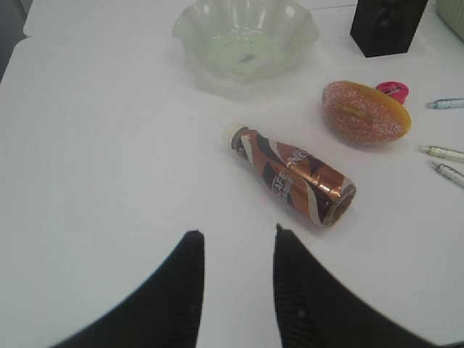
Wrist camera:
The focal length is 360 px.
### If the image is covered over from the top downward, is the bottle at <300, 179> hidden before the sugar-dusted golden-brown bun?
No.

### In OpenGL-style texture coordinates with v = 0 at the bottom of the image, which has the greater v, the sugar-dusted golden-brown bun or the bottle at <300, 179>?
The sugar-dusted golden-brown bun.

